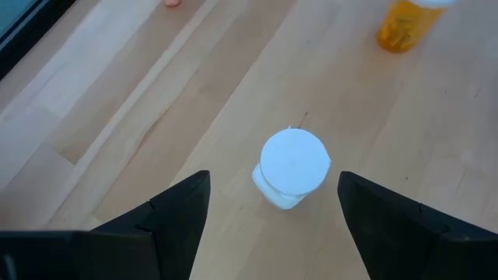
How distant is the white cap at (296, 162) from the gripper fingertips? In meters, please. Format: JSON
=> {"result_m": 0.040}
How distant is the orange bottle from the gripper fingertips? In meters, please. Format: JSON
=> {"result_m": 0.200}
